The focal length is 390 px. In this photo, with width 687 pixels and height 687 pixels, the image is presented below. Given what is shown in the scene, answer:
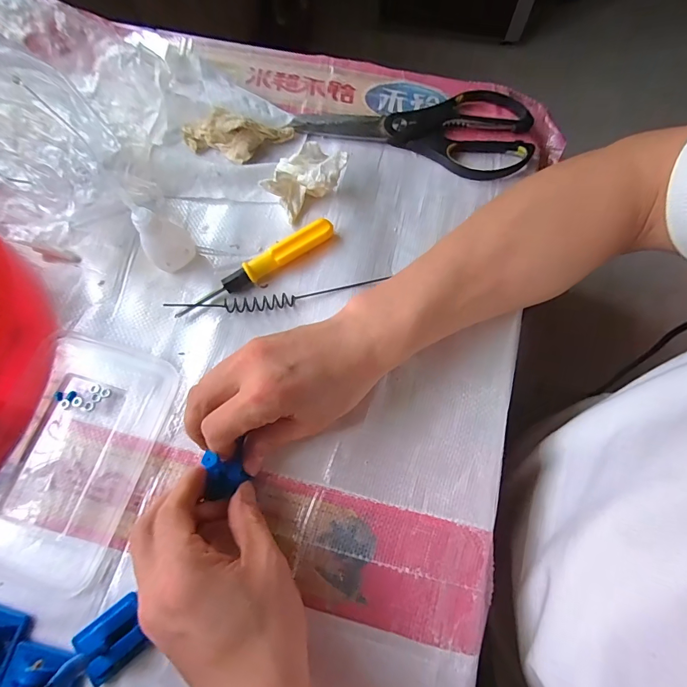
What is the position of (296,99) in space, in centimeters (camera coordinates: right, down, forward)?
(-4.6, -24.1, 38.3)

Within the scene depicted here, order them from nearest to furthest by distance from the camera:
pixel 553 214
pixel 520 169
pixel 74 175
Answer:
1. pixel 553 214
2. pixel 74 175
3. pixel 520 169

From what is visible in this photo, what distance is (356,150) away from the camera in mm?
362

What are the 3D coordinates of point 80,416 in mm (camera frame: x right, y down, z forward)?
(-198, 55, 293)

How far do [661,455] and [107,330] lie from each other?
0.387m

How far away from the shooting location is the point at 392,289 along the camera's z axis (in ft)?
0.862

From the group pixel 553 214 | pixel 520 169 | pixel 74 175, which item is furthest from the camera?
pixel 520 169

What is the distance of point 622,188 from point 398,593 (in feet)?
1.000

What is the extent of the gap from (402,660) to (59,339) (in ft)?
1.118

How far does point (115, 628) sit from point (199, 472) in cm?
11.3

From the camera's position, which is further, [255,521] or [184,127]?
[184,127]

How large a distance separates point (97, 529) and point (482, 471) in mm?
275

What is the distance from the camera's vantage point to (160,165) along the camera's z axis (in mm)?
354

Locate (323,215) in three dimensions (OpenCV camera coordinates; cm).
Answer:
(-1.7, -11.2, 34.1)

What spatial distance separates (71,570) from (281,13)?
1820 mm

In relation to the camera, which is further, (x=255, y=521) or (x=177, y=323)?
(x=177, y=323)

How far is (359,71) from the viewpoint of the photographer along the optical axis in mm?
392

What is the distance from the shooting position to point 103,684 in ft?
0.814

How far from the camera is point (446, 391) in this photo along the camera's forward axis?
0.961 feet

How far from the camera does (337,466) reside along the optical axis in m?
0.283

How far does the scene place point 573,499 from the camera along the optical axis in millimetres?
269

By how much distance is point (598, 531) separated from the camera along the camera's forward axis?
0.773ft
